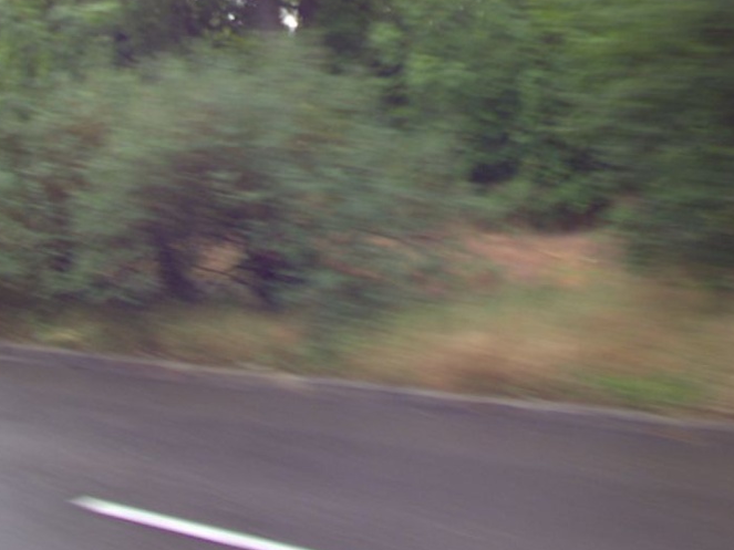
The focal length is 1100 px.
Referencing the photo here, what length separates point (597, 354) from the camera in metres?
7.66

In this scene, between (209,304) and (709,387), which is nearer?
(709,387)

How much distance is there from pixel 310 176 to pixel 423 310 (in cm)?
147

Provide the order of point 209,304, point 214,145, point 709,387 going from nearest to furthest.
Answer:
point 709,387 → point 214,145 → point 209,304

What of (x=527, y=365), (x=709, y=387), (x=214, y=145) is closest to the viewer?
(x=709, y=387)

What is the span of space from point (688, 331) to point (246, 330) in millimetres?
3295

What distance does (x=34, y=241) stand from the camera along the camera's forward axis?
10037 mm

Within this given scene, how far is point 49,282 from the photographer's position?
11.2 m

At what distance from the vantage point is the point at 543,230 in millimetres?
15425

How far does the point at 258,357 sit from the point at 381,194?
1655mm

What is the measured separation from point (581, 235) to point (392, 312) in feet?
23.7

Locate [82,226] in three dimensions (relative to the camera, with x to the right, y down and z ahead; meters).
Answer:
(-2.99, -0.48, 11.31)

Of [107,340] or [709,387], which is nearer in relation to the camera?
[709,387]

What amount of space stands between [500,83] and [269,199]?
745cm

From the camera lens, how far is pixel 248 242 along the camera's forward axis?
10.2 m

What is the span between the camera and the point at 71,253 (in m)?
10.1

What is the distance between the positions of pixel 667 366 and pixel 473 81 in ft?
29.6

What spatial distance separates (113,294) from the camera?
365 inches

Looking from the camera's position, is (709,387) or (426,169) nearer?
(709,387)

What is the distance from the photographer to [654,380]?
24.1ft

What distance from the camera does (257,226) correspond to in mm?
9293

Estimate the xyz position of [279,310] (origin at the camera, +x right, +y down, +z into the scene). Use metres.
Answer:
(-0.82, 0.32, 10.16)

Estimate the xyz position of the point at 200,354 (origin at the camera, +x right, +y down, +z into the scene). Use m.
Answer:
(-1.37, 0.63, 9.02)
